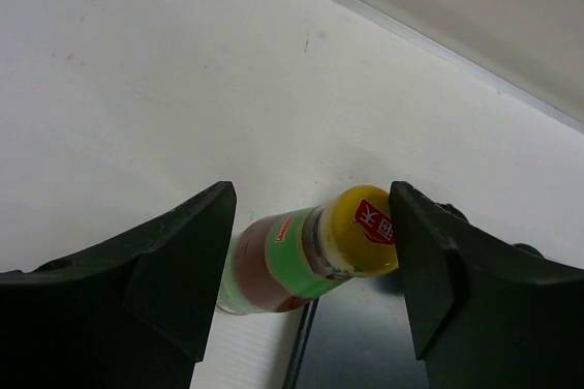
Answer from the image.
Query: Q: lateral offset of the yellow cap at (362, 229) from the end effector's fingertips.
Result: 1.8 cm to the right.
